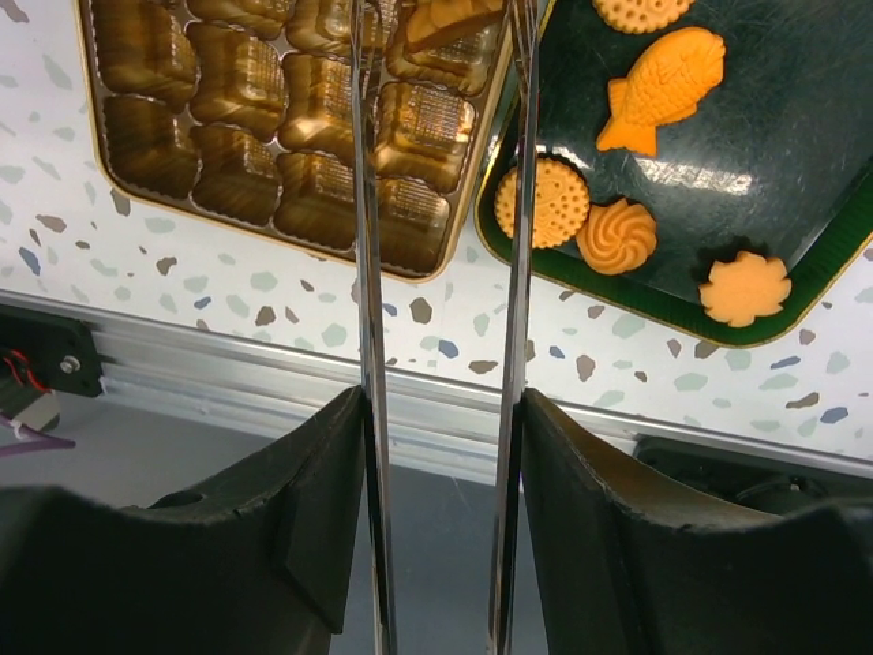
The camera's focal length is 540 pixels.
In the picture, would the swirl cookie at (617, 239) be moved right or left to get to the dark green tray at (761, 173)?
Right.

To drag the round cookie at (649, 21) across to the dark green tray at (761, 173), does it go up or down in the image?
Down.

As seen in the frame, should the swirl cookie at (617, 239) be carried up or down to reach the round cookie at (649, 21)?
Up.

